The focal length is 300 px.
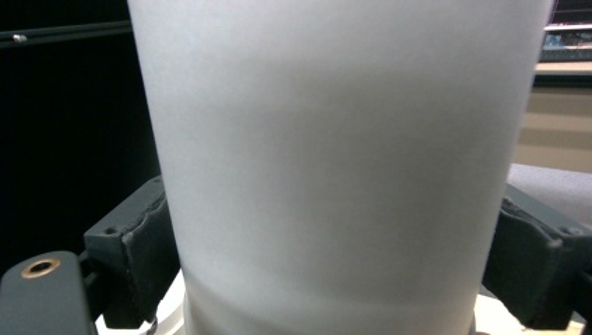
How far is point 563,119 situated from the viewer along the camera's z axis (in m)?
1.20

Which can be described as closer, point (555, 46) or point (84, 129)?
point (84, 129)

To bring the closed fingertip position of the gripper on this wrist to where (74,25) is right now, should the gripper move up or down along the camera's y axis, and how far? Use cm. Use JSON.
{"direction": "up", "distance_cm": 43.8}

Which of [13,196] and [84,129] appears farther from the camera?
[84,129]

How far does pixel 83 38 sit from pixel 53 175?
43.9 cm

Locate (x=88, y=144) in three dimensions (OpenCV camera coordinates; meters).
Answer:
(-0.700, -0.077, 1.023)

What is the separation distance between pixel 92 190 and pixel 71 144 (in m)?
0.17

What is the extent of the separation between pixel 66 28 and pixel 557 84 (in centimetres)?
144.6

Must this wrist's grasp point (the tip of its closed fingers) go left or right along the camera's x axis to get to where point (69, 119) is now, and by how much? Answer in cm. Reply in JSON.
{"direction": "left", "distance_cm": 72.8}

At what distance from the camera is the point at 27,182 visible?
0.89 m

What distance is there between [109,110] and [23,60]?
10.62 inches

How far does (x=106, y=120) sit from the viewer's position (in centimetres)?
106.0

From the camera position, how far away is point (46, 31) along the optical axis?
85.5 cm

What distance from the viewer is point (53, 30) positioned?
0.87m

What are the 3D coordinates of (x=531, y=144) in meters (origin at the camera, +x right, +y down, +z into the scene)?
(1.005, -0.097, 1.280)

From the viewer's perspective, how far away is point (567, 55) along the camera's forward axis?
1230 mm

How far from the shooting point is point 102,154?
3.499ft

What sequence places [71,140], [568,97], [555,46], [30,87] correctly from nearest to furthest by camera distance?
[30,87] < [71,140] < [568,97] < [555,46]

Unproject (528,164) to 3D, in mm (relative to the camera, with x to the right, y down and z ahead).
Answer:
(1020, -14, 1315)

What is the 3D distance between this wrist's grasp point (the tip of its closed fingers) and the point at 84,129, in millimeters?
1147

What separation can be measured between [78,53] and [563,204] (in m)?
2.26

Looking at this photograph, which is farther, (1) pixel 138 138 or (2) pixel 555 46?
(2) pixel 555 46

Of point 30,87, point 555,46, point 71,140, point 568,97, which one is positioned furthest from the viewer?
point 555,46

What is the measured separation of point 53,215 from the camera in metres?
0.96

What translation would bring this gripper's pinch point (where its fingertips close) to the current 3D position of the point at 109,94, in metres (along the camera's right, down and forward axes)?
(-0.656, -0.262, 0.941)

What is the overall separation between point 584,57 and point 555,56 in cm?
9.1

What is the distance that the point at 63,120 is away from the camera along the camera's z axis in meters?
0.95
